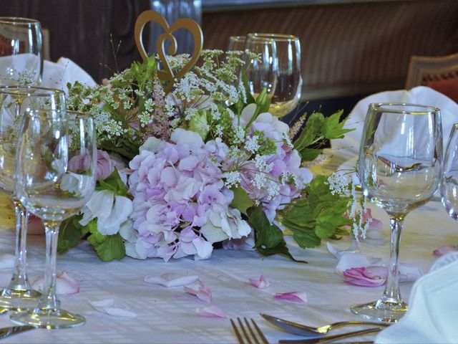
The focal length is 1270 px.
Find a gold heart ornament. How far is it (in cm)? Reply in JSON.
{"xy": [173, 44], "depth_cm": 141.3}
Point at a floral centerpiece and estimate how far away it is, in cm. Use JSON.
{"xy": [202, 166], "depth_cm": 128.1}
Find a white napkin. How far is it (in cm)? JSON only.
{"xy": [64, 74], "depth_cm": 182.9}
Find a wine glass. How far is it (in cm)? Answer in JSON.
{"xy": [398, 180], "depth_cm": 117.5}
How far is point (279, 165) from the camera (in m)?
1.313
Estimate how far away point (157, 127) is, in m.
1.304
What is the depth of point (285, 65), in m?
1.640
